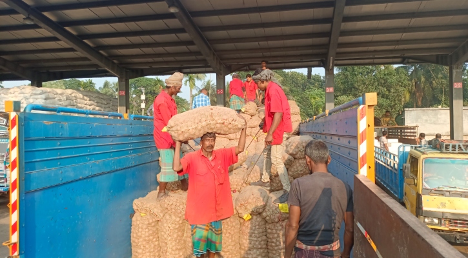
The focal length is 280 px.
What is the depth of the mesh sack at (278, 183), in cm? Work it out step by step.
Edges: (270, 179), (293, 179)
Actual span: about 32.8 cm
Span in the image = 293 - 270 = 23 px
Distance = focal length * actual span / span in the image = 280 * 32.8 / 23 = 399.3 cm
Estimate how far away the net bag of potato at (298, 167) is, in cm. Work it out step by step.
Edges: (288, 173), (307, 166)
Actual span: about 30.9 cm
Span in the image = sqrt((307 - 288)^2 + (173 - 166)^2) = 20 px
Distance = focal length * actual span / span in the image = 280 * 30.9 / 20 = 432.6 cm
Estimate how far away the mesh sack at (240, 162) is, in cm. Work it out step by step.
Edges: (228, 169), (247, 154)
Actual span: about 38.2 cm
Span in the image = sqrt((247 - 228)^2 + (169 - 154)^2) = 24 px
Distance = focal length * actual span / span in the image = 280 * 38.2 / 24 = 445.7 cm
